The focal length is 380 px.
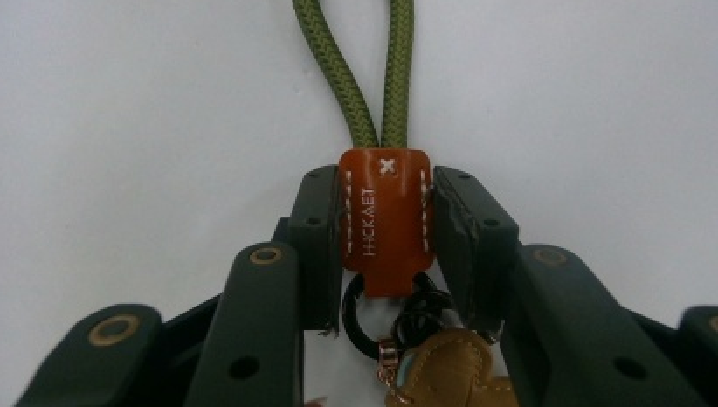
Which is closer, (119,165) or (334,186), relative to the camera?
(334,186)

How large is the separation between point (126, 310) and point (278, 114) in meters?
0.07

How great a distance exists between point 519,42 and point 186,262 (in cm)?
11.9

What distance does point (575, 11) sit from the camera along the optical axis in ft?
0.36

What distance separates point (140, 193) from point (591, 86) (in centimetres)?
13.8

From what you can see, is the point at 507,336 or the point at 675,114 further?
the point at 675,114

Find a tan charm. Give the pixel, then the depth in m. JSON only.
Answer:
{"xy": [439, 379], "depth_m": 0.097}

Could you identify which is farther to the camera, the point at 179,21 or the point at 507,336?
the point at 179,21

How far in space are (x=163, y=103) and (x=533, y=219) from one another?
0.378 ft

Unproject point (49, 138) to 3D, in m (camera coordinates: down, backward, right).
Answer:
(-0.019, -0.113, -0.092)

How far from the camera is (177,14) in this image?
0.367ft

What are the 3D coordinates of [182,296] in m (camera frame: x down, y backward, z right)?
(0.028, -0.114, -0.053)

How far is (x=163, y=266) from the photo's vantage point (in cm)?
11.4

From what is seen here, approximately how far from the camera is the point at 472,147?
0.11m

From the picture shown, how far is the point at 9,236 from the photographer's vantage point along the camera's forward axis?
4.50 inches

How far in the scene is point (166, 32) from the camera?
0.11 metres

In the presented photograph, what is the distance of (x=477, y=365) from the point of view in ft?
0.30

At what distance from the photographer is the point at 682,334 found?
6.0cm

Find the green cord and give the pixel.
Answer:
(341, 75)

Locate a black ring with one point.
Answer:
(359, 315)
